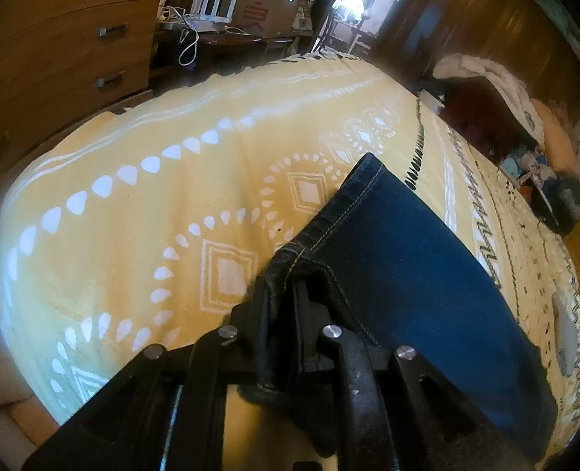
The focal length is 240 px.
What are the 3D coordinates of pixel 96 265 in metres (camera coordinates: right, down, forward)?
(-0.094, 0.016, 0.088)

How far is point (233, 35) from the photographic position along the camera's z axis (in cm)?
84.7

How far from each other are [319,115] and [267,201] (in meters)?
0.176

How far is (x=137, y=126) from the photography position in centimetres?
14.9

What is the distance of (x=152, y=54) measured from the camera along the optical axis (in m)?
0.631

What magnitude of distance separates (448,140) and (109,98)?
1.118m

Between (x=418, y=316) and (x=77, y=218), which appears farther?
(x=418, y=316)

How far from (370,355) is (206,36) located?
1170mm

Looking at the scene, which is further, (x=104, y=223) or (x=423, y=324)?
(x=423, y=324)

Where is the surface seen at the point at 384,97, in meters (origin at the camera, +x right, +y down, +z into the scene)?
(0.237, -0.334, 0.490)

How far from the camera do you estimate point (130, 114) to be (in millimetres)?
157

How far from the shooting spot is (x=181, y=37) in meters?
0.624

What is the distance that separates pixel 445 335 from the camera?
0.503ft

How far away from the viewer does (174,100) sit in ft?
0.612

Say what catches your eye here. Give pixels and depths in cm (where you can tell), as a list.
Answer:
- jeans (406, 261): 17.1 cm
- bed (144, 222): 11.2 cm
- cardboard box (262, 10)

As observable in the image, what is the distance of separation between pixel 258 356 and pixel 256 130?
0.186m

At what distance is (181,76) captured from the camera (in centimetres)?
76.9

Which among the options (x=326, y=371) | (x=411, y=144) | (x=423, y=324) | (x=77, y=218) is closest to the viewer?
(x=326, y=371)
